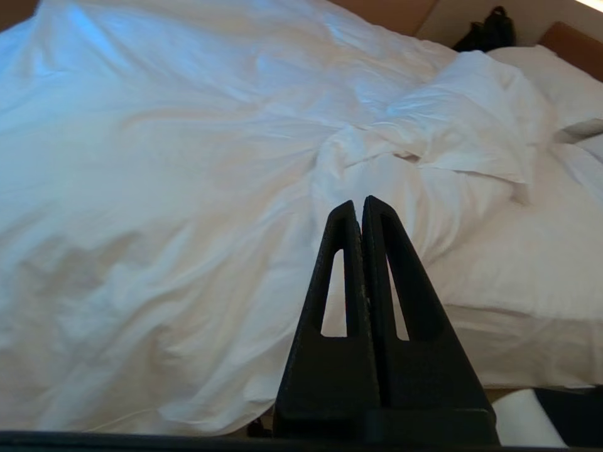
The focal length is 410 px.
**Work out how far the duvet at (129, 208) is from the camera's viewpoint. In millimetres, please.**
473 mm, roughly.

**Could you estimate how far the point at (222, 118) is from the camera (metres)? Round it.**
Somewhere near 0.68 m.

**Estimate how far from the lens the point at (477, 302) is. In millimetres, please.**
Roughly 704 mm from the viewpoint.

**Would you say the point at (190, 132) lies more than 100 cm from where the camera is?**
no

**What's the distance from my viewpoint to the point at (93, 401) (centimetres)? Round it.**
Looks like 45 cm.

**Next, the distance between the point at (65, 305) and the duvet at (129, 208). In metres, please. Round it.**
approx 0.12 m

